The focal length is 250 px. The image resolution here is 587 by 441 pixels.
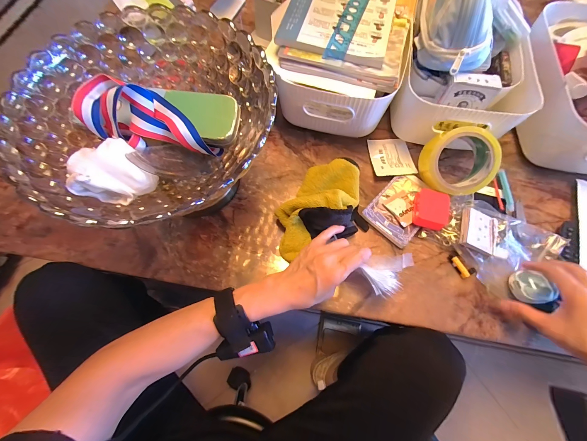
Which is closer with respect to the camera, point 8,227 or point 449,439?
point 8,227

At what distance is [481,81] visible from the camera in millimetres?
356

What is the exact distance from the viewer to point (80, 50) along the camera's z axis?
1.047 feet

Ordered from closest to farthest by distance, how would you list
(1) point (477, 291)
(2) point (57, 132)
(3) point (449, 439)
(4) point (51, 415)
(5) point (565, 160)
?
(4) point (51, 415) < (2) point (57, 132) < (1) point (477, 291) < (5) point (565, 160) < (3) point (449, 439)

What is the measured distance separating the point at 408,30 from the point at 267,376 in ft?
2.844

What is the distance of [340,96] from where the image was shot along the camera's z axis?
381 millimetres

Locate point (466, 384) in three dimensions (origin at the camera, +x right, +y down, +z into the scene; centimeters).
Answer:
(50.6, 47.8, 72.6)

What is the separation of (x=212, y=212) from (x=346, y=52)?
331 mm

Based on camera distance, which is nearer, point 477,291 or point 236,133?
point 236,133

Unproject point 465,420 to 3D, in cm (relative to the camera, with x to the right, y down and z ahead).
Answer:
(49.0, 57.0, 70.9)

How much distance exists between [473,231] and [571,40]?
0.384 metres

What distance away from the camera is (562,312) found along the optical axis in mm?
291

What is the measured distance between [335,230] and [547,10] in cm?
57.4

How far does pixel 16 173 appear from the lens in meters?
0.252

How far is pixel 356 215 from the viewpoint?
40.8cm

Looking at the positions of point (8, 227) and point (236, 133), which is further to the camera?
point (8, 227)

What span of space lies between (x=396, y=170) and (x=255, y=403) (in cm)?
70.6

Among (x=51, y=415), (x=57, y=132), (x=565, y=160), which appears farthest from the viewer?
(x=565, y=160)

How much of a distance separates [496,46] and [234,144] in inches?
19.35

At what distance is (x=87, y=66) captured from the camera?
0.324 meters

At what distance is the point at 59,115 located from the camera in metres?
0.311

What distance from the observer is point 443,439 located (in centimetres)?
71.8

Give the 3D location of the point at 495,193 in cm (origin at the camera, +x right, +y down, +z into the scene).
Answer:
(33.9, -4.6, 41.8)
